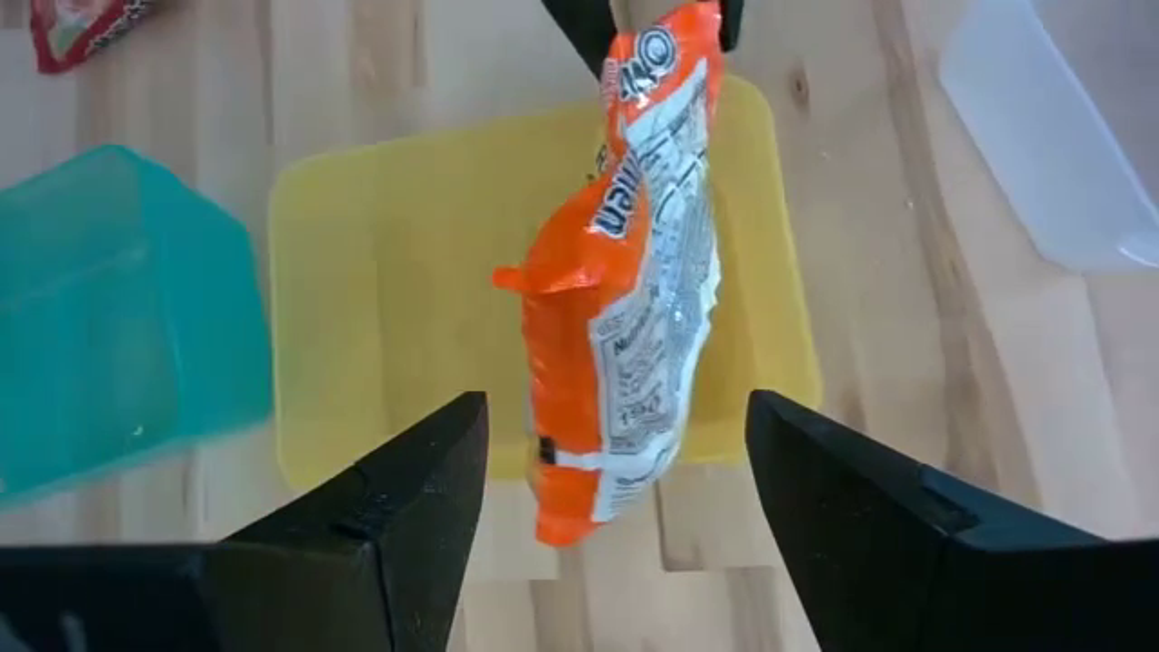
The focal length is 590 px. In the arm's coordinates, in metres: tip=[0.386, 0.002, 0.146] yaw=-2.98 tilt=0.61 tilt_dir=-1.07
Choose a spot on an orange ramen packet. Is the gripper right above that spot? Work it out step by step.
Orange ramen packet: at (618, 227)
Where the gripper would land: (650, 432)
Error right in the picture ≈ -0.004 m
Error up in the picture ≈ 0.040 m
Picture right, in the arm's axes = (cos(yaw), sin(yaw)) = (cos(-2.98), sin(-2.98)) = (-0.987, -0.161)
Picture up, in the arm's axes = (-sin(yaw), cos(yaw)) = (0.161, -0.987)
Move = error right * picture right + error up * picture up = -0.004 * (-0.987, -0.161) + 0.040 * (0.161, -0.987) = (0.010, -0.039) m
Target = tip + move = (0.386, 0.002) + (0.010, -0.039) = (0.396, -0.037) m
Length of the move = sqrt(0.010^2 + (-0.039)^2) = 0.040 m
Lined up (within 0.02 m)? 0.040 >= 0.02, so no
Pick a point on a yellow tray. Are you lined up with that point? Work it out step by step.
Yellow tray: at (411, 210)
Where the gripper would land: (650, 432)
Error right in the picture ≈ -0.124 m
Error up in the picture ≈ 0.108 m
Picture right, in the arm's axes = (cos(yaw), sin(yaw)) = (cos(-2.98), sin(-2.98)) = (-0.987, -0.161)
Picture up, in the arm's axes = (-sin(yaw), cos(yaw)) = (0.161, -0.987)
Move = error right * picture right + error up * picture up = -0.124 * (-0.987, -0.161) + 0.108 * (0.161, -0.987) = (0.140, -0.087) m
Target = tip + move = (0.386, 0.002) + (0.140, -0.087) = (0.526, -0.085) m
Length of the move = sqrt(0.140^2 + (-0.087)^2) = 0.165 m
Lined up (within 0.02 m)? 0.165 >= 0.02, so no
